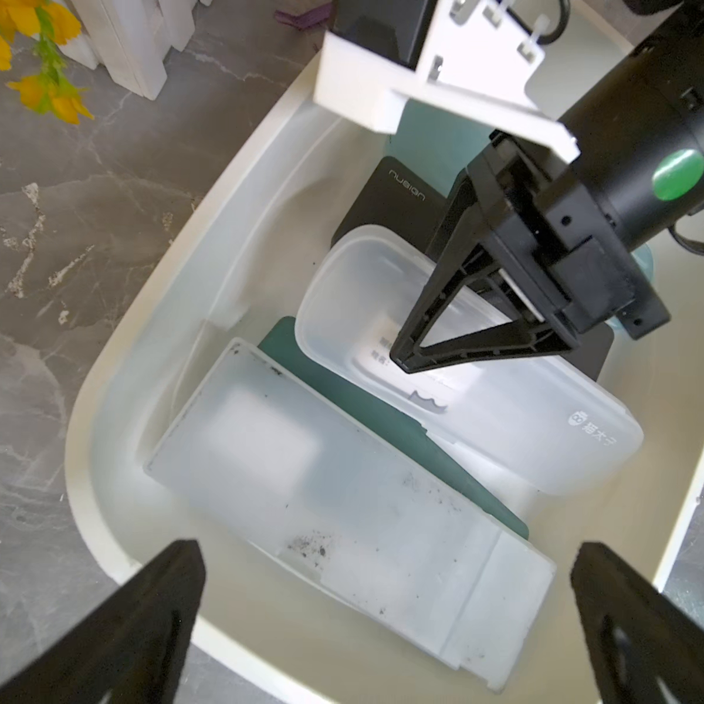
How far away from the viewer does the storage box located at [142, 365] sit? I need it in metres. 0.169 metres
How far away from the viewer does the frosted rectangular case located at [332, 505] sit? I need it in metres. 0.194 metres
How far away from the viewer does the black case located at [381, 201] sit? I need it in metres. 0.244 metres
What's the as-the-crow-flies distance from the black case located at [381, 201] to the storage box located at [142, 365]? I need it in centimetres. 15.6 centimetres
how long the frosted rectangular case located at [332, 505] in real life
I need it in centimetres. 21.0 centimetres
